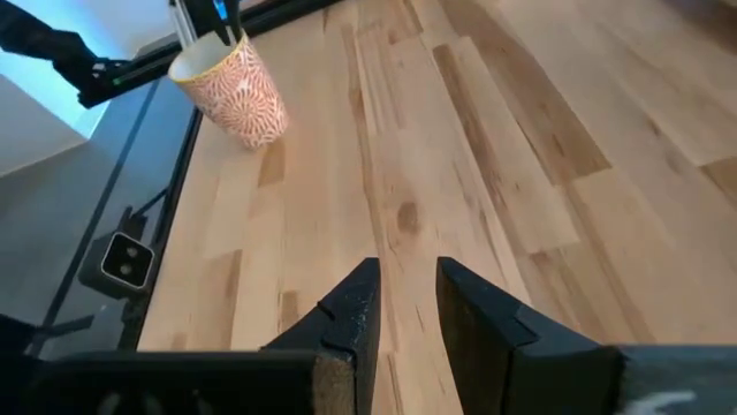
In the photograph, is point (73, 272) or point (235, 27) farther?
point (73, 272)

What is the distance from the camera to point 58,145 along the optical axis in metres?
2.677

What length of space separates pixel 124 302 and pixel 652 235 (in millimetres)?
427

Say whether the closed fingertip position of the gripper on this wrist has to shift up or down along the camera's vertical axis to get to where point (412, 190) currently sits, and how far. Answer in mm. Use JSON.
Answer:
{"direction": "up", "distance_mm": 33}

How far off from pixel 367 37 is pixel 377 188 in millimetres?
261

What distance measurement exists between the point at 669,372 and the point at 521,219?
0.805 ft

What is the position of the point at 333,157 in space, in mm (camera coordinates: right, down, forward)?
(-42, -51, 375)

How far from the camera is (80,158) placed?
2.546 meters

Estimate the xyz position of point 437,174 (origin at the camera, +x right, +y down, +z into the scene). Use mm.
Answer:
(52, -28, 318)

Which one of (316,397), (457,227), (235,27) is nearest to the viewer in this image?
(316,397)

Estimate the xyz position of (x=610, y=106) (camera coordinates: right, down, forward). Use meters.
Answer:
(0.190, -0.082, 0.298)

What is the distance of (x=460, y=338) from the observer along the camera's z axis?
8.5cm

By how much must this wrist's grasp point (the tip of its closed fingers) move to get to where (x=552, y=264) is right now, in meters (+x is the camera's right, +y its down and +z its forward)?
(0.104, 0.018, 0.133)

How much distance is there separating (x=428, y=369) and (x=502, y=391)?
0.180m

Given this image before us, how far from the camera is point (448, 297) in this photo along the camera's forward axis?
0.091 m

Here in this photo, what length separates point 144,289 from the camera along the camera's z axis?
1.113 feet

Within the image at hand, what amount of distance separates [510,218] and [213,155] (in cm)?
35.0

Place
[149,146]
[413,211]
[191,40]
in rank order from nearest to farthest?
[413,211], [149,146], [191,40]

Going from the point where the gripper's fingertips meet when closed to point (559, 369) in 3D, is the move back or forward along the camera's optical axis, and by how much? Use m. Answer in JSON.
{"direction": "back", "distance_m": 0.061}

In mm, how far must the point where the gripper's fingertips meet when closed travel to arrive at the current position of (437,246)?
173

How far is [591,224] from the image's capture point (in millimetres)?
249

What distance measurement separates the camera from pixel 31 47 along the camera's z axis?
0.568m

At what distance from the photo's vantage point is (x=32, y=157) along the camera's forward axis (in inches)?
105.80

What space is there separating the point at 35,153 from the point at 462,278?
3.604 meters

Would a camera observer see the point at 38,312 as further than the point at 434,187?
Yes

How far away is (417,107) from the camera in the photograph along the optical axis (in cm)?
37.6

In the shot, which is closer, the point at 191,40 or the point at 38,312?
the point at 191,40
